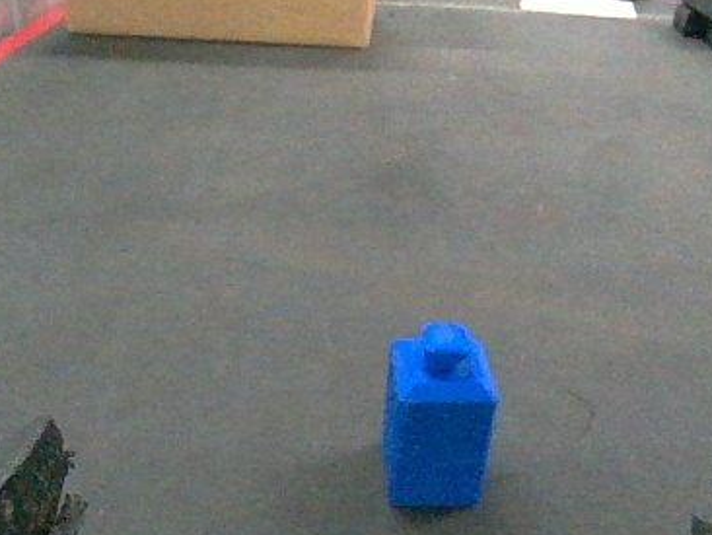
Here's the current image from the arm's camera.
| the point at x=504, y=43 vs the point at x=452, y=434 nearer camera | The point at x=452, y=434 |
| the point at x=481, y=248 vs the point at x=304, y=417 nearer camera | The point at x=304, y=417 |
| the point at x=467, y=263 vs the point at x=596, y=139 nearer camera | The point at x=467, y=263 |
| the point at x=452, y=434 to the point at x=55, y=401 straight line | 23cm |
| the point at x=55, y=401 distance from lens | 45cm |
